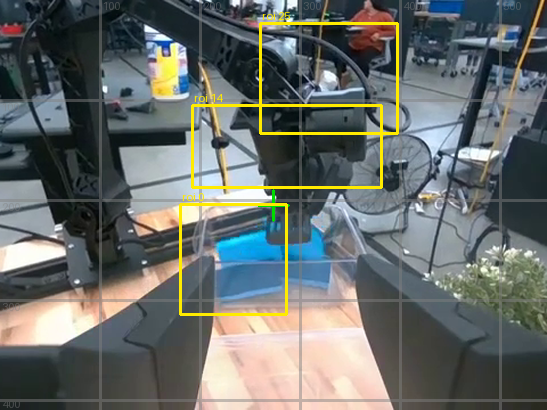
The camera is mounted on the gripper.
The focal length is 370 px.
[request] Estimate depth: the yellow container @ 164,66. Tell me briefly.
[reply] The yellow container @ 164,66 sits about 1.00 m away.
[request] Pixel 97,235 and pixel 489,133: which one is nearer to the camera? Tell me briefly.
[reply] Pixel 97,235 is the nearer one.
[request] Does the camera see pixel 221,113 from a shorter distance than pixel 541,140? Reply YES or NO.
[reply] NO
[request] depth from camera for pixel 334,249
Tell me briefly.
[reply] That's 0.66 m.
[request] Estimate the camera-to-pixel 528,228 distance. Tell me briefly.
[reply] Roughly 2.25 m.
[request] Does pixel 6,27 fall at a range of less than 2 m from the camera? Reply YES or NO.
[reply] NO
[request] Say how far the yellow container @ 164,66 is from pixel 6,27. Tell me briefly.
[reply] Approximately 3.29 m.
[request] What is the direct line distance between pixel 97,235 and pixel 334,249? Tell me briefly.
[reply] Somewhere around 0.40 m.
